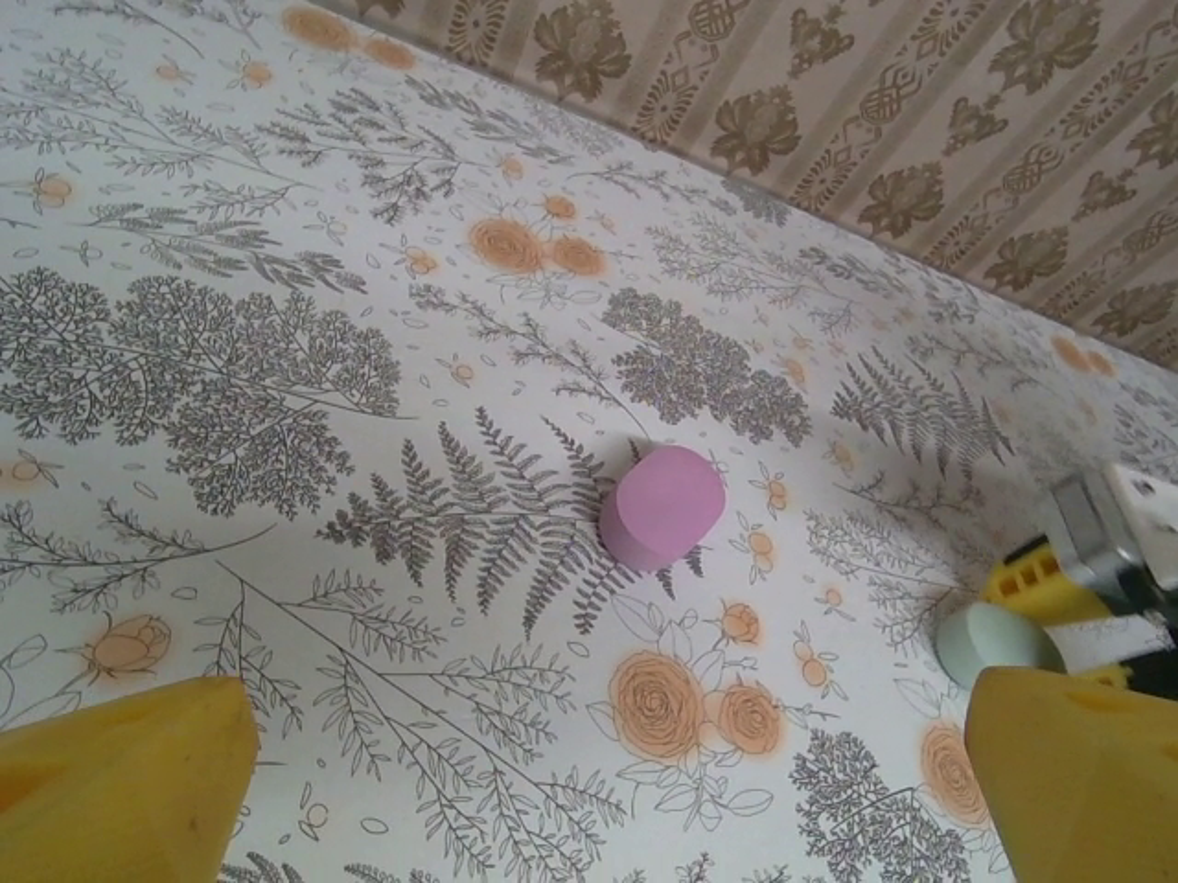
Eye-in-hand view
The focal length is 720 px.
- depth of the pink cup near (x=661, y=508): 29.0 centimeters
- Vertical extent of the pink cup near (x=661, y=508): 2.6 centimeters
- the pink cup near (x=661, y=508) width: 4.0 centimeters
